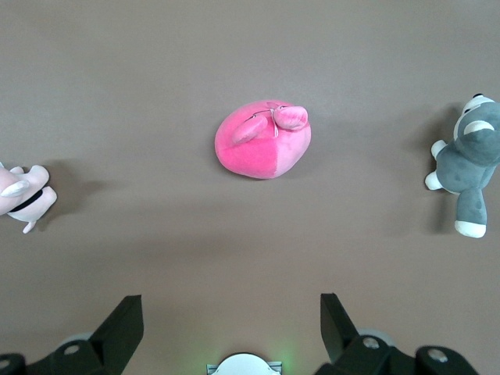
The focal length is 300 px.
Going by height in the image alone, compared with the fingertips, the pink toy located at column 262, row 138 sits higher.
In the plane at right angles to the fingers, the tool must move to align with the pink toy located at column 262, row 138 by 3.5cm right and 10.5cm up.
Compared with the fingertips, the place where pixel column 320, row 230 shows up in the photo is higher.
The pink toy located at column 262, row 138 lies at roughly 55.1cm from the camera.
